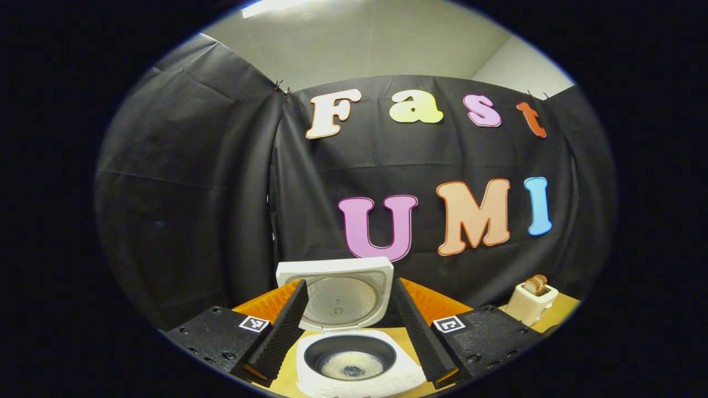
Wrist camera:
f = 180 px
Tell me the distance from the viewpoint to the surface at 409,179. No need to be exact. Tell me briefly.

Maybe 64 centimeters.

Which one's nearer, the surface at 403,303 or the surface at 336,228? Tell me briefly.

The surface at 403,303, I think.

What is the true 3D distance from the surface at 403,303 to the surface at 336,228? No need to be exact. Tell me briefly.

Close to 62 centimeters.

Camera-to-surface at 378,128 range? No need to be exact. Answer in a sentence.

It's 69 centimeters away.

Say the depth of the surface at 365,80. No need to be exact. Answer in a sentence.

Its depth is about 72 centimeters.

